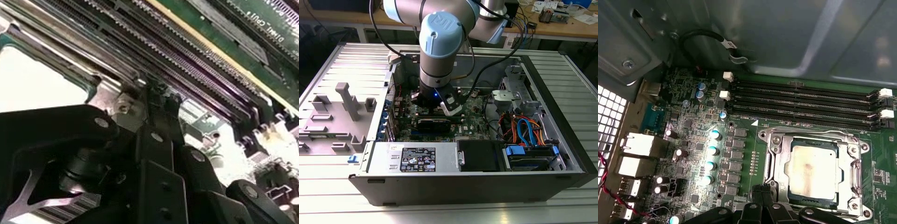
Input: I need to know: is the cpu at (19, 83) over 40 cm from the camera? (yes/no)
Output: No.
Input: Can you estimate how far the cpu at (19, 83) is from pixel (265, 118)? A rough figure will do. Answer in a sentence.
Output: The distance of pixel (265, 118) from the cpu at (19, 83) is about 10 cm.
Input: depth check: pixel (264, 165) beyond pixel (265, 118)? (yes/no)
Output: Yes.
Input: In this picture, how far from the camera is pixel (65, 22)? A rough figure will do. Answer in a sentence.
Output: The picture puts pixel (65, 22) at a depth of 14 cm.
